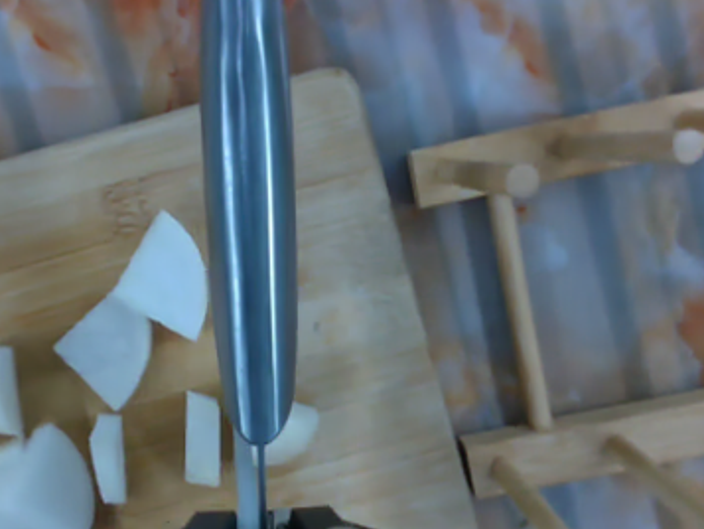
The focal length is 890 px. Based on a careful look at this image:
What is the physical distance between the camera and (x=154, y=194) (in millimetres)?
315

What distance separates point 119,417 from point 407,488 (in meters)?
0.11

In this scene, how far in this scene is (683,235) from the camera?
0.35 m

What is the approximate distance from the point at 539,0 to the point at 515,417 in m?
0.16

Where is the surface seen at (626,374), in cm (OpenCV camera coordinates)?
(10.5, 4.3, 35.5)

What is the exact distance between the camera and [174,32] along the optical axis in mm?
325

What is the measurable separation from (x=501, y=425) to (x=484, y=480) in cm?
2.4

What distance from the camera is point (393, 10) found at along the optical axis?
0.33m

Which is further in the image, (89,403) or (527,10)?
(527,10)

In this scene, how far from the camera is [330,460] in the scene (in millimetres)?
330

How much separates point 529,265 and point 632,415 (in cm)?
6.7

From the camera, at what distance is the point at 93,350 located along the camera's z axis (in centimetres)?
30.9

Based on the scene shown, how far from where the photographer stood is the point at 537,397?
1.125ft

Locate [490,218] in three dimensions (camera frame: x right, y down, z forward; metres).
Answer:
(0.052, -0.017, 0.342)

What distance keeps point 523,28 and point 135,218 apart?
0.16 metres

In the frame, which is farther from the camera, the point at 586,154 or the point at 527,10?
the point at 527,10

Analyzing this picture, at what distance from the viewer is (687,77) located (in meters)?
0.35

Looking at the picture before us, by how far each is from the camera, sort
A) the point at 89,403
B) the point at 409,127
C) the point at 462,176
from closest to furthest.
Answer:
the point at 462,176, the point at 89,403, the point at 409,127

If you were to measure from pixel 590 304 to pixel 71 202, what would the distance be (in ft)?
0.65

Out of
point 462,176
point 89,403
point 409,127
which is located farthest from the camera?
point 409,127

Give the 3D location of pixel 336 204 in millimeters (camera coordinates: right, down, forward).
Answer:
(-6, -22, 321)

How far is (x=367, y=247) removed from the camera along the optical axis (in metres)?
0.32

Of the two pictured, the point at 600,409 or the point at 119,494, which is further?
the point at 600,409
